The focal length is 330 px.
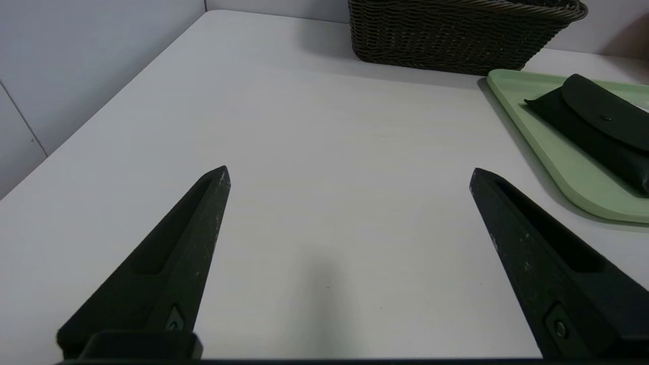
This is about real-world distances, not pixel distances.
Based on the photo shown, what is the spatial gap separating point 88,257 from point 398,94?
338 mm

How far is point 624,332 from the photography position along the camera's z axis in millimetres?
59

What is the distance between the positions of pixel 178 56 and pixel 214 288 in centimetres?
34.0

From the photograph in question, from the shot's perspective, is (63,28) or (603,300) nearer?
(603,300)

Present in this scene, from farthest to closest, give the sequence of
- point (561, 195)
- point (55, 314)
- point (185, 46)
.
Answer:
point (185, 46), point (561, 195), point (55, 314)

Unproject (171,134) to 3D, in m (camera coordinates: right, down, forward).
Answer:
(-0.139, -0.046, 0.295)

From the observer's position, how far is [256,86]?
0.37 m

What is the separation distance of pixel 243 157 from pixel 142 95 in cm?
15.1

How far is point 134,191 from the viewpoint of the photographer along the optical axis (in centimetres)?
24.0

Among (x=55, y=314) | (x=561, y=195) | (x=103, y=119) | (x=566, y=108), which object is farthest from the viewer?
(x=566, y=108)

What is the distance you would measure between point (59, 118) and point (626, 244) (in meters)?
0.48

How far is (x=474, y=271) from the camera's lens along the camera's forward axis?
215 millimetres

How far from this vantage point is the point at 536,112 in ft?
1.24

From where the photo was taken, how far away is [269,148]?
0.957 feet

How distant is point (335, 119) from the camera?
1.103 feet

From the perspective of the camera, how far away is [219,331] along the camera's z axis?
6.83 inches

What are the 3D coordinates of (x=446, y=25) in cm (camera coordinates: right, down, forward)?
(14.7, -19.2, 39.0)

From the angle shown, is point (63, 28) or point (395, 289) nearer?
point (395, 289)

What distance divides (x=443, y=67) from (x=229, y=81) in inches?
11.11

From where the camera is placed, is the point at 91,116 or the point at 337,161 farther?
the point at 91,116

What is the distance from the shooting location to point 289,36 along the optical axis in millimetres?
494

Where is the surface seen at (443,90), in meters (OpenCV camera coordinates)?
(0.150, -0.117, 0.406)

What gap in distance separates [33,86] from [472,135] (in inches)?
15.55
